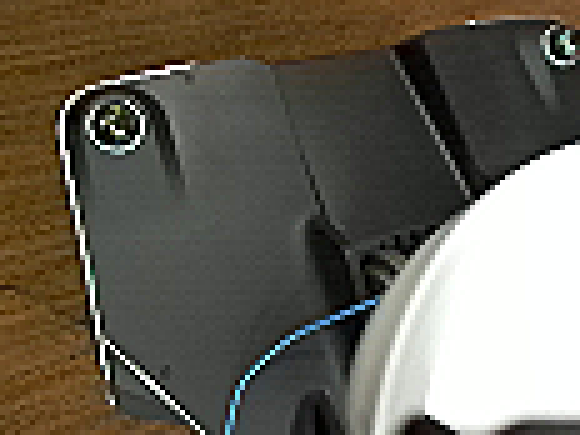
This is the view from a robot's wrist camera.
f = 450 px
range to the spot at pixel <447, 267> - 137 mm
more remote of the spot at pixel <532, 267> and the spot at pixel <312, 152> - the spot at pixel <312, 152>
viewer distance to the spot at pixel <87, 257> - 392 mm
